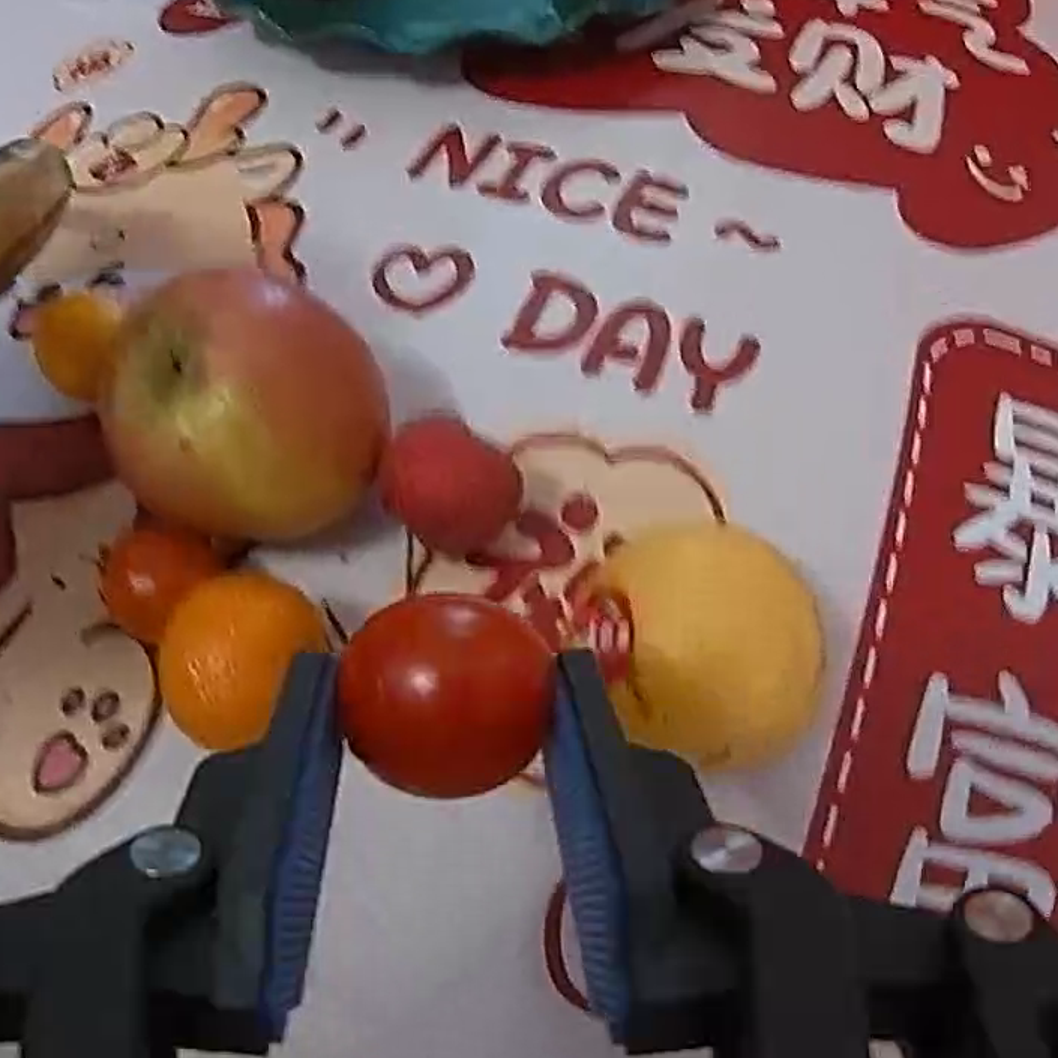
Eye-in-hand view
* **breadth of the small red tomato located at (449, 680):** 2.7 cm
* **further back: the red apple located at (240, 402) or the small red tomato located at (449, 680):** The red apple
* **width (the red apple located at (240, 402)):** 6.7 cm
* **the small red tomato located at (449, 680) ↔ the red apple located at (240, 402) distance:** 9.7 cm
